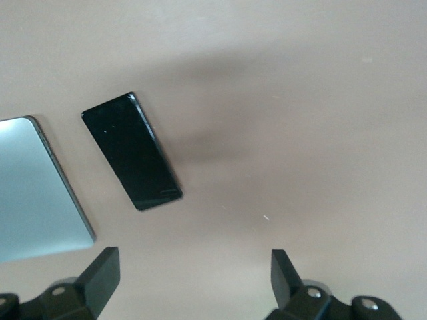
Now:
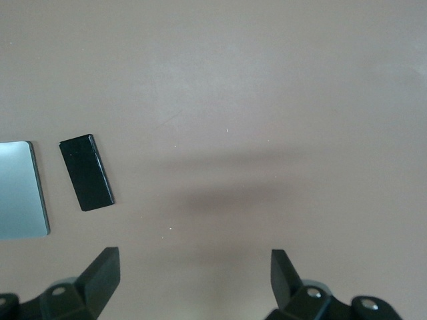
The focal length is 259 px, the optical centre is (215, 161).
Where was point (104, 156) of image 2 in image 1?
[158, 125]
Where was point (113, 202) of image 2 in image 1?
[180, 193]
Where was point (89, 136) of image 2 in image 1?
[130, 96]
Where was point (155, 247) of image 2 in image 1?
[244, 242]
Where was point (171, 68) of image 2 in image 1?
out of view
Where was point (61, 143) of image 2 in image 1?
[84, 113]
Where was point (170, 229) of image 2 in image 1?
[265, 218]
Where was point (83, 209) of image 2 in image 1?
[137, 207]
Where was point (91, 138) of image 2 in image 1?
[133, 99]
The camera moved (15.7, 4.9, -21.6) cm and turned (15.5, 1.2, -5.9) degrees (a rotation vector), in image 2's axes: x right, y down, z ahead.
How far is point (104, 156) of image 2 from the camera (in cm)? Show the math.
In image 1: (158, 125)
Lens distortion: small
With the camera's turn undone = (158, 125) rotated by (-15.5, -1.2, 5.9) degrees = (153, 189)
Disparity in x = 153 − 104 = 49 px
Pixels from centre = 153 − 215 = -62 px
Depth = (focal length × move right − pixels from centre × move ahead) / disparity = (259 × 15.7 − (-62) × (-21.6)) / 49 = (4066.3 − 1339.2) / 49 = 2727.1 / 49 = 55.7 cm
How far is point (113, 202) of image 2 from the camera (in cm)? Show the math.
In image 1: (180, 193)
Lens distortion: small
With the camera's turn undone = (180, 193) rotated by (-15.5, -1.2, 5.9) degrees = (165, 264)
Disparity in y = 264 − 202 = 62 px
Pixels from centre = 264 − 161 = 103 px
Depth = (focal length × move down − pixels from centre × move ahead) / disparity = (259 × 4.9 − 103 × (-21.6)) / 62 = (1269.1 − (-2224.8)) / 62 = 3493.9 / 62 = 56.4 cm
